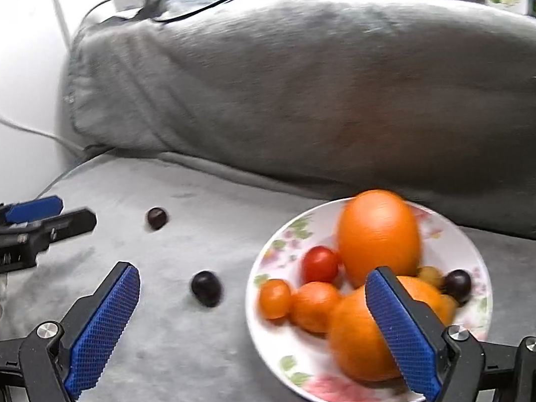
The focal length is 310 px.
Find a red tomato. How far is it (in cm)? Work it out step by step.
Position in the image: (318, 264)
Edges: (301, 265), (339, 263)
Size in pixels = √((339 - 301)² + (265 - 263)²) = 38 px
True size ≈ 2.8 cm
Depth = focal length · true size / size in pixels = 310 · 2.8 / 38 = 22.8 cm
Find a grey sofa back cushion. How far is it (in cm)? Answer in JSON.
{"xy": [504, 121], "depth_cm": 17.2}
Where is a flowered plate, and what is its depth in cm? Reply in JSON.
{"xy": [296, 356], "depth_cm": 17.3}
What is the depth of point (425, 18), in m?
0.170
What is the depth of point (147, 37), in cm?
30.8
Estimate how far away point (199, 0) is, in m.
0.282
